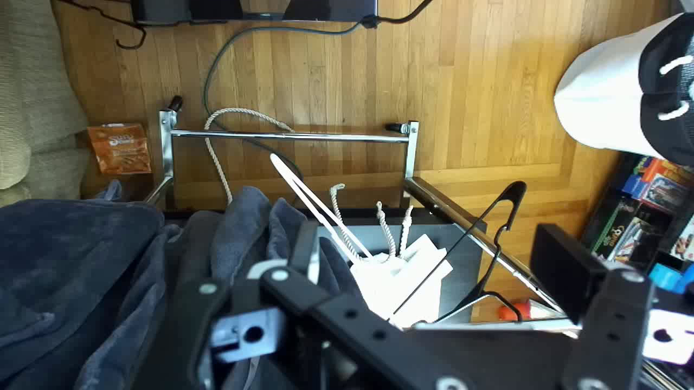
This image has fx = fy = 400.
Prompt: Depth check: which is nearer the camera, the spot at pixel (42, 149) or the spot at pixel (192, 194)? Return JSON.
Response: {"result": "spot at pixel (42, 149)"}

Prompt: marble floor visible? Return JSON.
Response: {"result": false}

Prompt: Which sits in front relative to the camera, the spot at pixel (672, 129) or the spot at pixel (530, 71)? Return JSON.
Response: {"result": "spot at pixel (672, 129)"}

